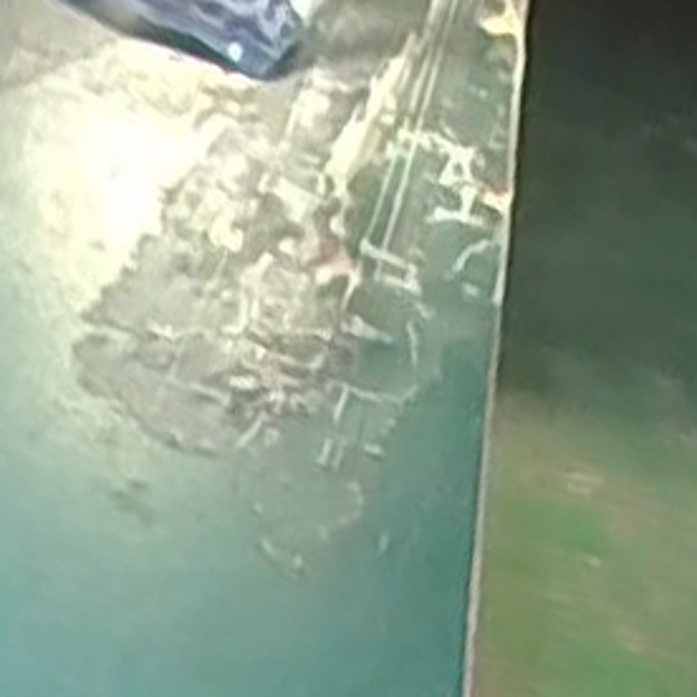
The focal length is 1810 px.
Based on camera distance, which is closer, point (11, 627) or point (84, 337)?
point (11, 627)

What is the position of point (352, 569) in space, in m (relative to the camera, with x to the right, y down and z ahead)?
(0.001, 0.049, 0.399)

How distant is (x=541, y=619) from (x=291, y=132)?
0.928 metres

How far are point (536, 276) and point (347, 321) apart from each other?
1260 millimetres

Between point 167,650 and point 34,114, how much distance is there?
8.36 inches

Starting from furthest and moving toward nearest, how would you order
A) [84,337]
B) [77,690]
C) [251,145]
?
1. [251,145]
2. [84,337]
3. [77,690]

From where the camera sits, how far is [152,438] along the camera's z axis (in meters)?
0.423

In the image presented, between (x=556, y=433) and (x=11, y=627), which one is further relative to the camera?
(x=556, y=433)

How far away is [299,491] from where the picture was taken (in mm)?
416

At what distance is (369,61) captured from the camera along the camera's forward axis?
0.574 m

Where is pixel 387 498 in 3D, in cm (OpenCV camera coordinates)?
(0.9, 3.5, 41.9)

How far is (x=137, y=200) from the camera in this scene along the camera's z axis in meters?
0.502

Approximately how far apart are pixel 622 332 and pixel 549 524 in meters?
0.272

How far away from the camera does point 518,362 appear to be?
1.644 meters

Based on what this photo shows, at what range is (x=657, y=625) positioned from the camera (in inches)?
56.55

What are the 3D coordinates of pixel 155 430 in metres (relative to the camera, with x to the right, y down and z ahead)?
(-0.046, 0.019, 0.427)

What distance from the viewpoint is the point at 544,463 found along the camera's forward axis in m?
1.562

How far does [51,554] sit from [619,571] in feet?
3.721

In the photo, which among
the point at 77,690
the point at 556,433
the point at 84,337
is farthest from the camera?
the point at 556,433

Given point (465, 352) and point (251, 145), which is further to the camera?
point (251, 145)

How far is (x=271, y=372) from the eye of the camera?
1.477ft

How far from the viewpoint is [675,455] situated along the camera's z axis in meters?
1.590

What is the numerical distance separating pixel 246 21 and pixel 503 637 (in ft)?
2.933
